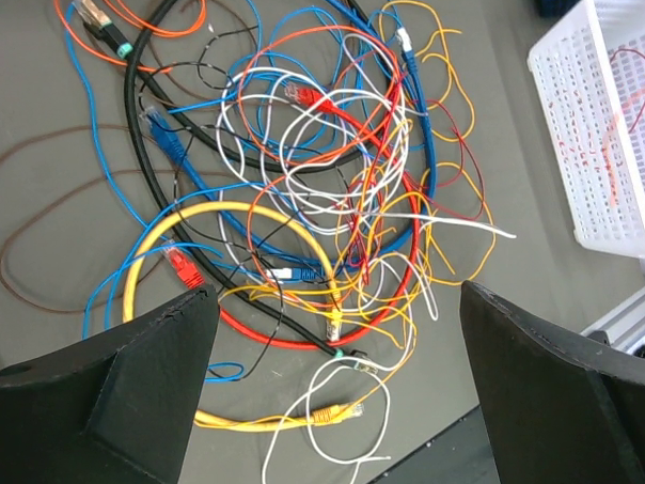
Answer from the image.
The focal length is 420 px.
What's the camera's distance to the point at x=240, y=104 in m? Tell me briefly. 0.328 m or so.
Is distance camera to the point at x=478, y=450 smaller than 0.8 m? Yes
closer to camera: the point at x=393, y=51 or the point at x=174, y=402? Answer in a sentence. That's the point at x=174, y=402.
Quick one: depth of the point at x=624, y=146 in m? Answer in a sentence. It's 0.437 m away.
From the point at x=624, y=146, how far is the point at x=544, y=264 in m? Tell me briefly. Best guess: 0.158 m.
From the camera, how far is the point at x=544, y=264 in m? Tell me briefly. Depth: 0.510 m.
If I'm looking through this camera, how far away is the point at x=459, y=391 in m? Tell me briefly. Approximately 0.418 m.
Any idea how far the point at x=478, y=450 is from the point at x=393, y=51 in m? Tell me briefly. Roughly 0.414 m.
